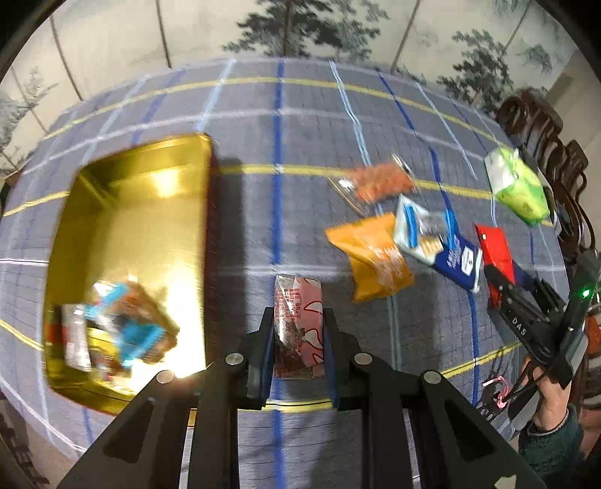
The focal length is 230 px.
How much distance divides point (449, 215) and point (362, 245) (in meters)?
0.108

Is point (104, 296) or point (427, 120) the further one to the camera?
point (427, 120)

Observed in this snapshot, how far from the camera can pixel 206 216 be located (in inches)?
6.03

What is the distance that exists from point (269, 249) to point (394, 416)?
0.164 metres

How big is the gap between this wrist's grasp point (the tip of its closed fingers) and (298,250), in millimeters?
78

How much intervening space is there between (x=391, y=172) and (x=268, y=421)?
261mm

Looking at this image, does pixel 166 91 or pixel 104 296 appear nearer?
pixel 104 296

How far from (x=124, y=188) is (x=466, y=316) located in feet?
1.327

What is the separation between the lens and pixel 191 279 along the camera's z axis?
0.180m

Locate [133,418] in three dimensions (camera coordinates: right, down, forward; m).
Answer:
(-0.048, 0.047, 0.041)

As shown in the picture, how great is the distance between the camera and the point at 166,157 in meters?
0.196

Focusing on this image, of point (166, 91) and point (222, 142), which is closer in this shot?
point (222, 142)

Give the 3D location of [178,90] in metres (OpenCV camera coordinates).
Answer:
(-0.211, -0.288, 0.284)

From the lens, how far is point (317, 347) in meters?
0.100

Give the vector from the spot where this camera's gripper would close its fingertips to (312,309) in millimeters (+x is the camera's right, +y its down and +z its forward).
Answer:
(6, -10, -25)

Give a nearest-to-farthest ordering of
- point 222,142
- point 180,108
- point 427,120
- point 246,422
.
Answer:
point 246,422 < point 222,142 < point 180,108 < point 427,120

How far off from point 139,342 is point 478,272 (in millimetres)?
321

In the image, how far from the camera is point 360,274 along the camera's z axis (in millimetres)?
188

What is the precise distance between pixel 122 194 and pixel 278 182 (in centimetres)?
18.3

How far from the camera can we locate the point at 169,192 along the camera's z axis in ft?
0.678

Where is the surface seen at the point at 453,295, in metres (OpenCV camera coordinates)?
(0.159, 0.041, 0.199)

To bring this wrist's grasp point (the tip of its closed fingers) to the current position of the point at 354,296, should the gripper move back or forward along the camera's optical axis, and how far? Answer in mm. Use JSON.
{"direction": "forward", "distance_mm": 55}

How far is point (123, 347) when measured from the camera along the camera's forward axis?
11.8 centimetres

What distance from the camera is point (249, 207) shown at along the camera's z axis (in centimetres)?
20.9

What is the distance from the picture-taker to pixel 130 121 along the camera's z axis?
25.1 centimetres

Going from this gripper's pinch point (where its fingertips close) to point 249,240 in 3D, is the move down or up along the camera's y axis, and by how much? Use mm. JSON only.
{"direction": "up", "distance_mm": 48}

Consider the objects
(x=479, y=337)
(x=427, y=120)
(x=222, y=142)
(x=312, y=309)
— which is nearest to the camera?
(x=312, y=309)
